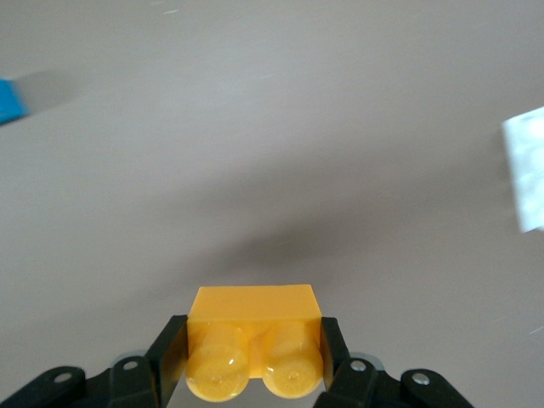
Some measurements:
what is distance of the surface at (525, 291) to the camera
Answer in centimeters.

Approx. 38.7 cm

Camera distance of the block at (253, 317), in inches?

Approx. 6.1 in

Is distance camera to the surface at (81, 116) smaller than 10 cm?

No

